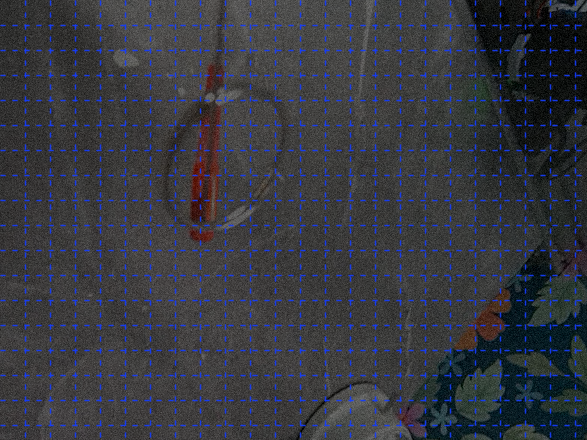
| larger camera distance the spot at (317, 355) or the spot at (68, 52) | The spot at (317, 355). |
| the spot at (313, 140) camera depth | 33 cm. |
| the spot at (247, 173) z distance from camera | 31 cm. |
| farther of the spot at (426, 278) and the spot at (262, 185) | The spot at (426, 278). |
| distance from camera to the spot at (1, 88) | 21 cm. |
